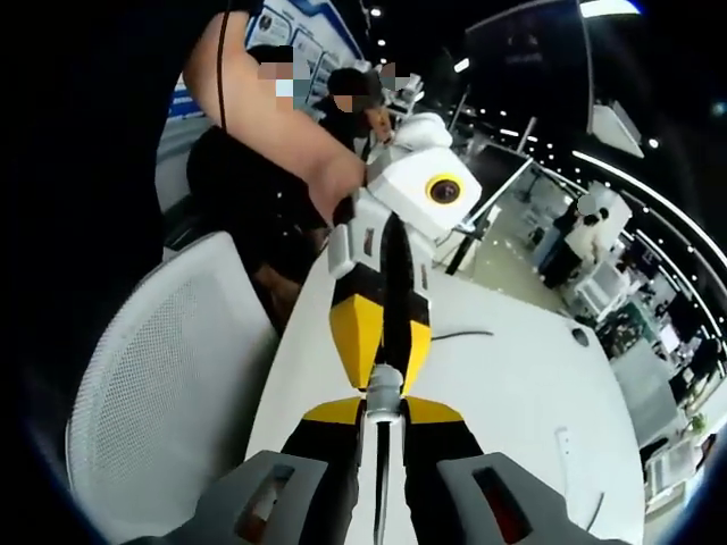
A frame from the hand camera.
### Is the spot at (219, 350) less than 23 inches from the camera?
Yes

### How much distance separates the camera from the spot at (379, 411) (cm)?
Approximately 10.3 centimetres

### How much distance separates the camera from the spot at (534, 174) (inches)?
Approximately 156.0 inches

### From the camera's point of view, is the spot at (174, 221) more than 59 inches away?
No

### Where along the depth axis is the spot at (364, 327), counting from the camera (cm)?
Approximately 12.0 centimetres

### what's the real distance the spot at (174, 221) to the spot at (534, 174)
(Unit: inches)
Approximately 226.3 inches

